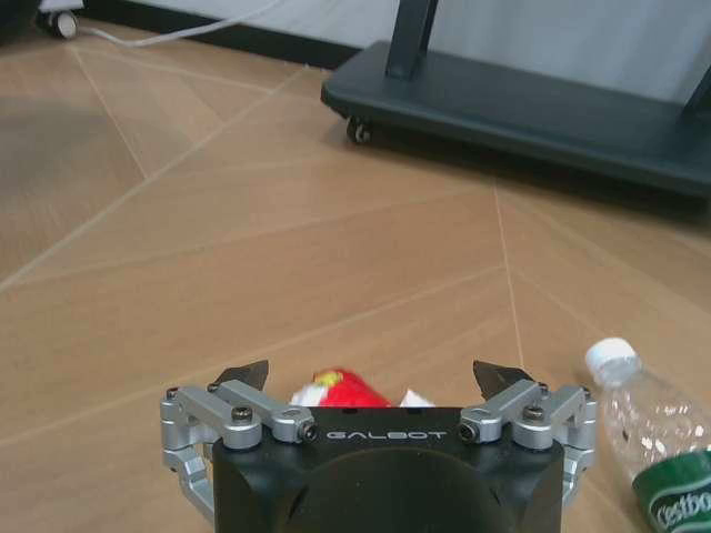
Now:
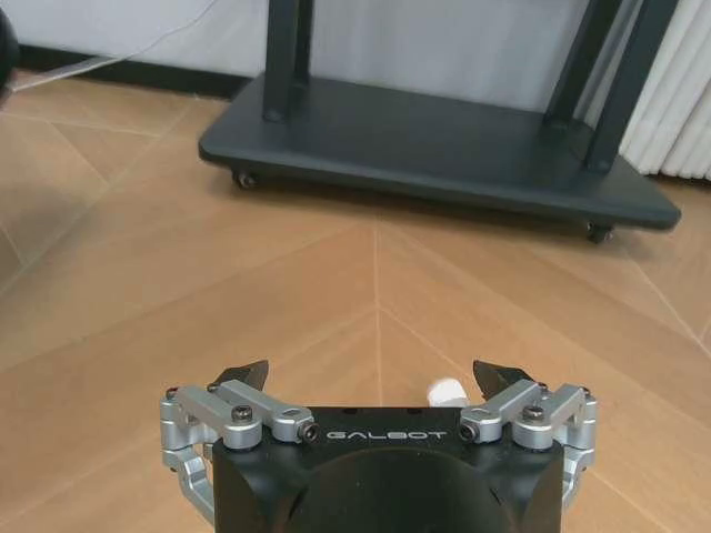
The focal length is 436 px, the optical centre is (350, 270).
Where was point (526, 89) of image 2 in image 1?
[661, 82]
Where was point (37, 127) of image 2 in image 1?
[159, 74]
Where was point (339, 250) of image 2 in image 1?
[458, 210]
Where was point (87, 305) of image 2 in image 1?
[204, 219]
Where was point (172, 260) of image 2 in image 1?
[287, 194]
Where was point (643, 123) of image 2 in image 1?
out of view
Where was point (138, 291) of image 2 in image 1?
[254, 214]
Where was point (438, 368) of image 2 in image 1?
[582, 333]
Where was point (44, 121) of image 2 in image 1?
[166, 71]
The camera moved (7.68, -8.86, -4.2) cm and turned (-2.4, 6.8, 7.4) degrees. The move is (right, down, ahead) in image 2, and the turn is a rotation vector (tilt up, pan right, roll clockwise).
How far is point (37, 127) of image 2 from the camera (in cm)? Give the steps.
In image 1: (159, 74)
Lens distortion: small
Corrected for the turn = (159, 74) rotated by (2.4, -6.8, -7.4) degrees = (61, 70)
Shift in y = 70 − 127 = -57 px
Pixels from centre = 70 − 270 = -200 px
Depth = (focal length × move down − pixels from centre × move ahead) ÷ shift = (436 × (-8.86) − (-200) × (-4.2)) ÷ (-57) = (-3862.96 − 840) ÷ (-57) = -4702.96 ÷ (-57) = 82.5 cm
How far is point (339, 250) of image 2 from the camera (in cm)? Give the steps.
In image 1: (458, 210)
Lens distortion: small
Corrected for the turn = (458, 210) rotated by (2.4, -6.8, -7.4) degrees = (396, 183)
Shift in y = 183 − 250 = -67 px
Pixels from centre = 183 − 270 = -87 px
Depth = (focal length × move down − pixels from centre × move ahead) ÷ shift = (436 × (-8.86) − (-87) × (-4.2)) ÷ (-67) = (-3862.96 − 365.4) ÷ (-67) = -4228.36 ÷ (-67) = 63.1 cm
